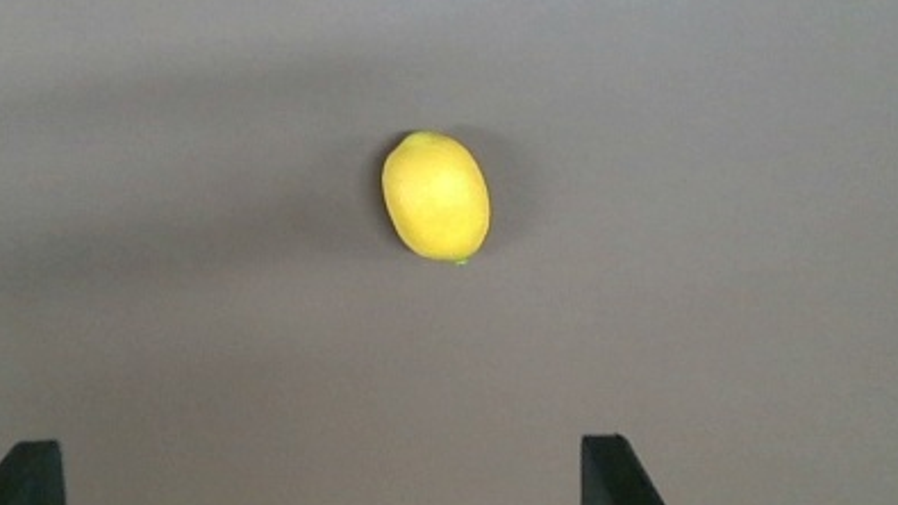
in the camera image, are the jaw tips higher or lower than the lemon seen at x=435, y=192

In the camera image, the jaw tips appear lower than the lemon seen at x=435, y=192.

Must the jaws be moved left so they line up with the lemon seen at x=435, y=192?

Nope.

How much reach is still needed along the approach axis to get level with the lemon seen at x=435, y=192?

0.374 m more.

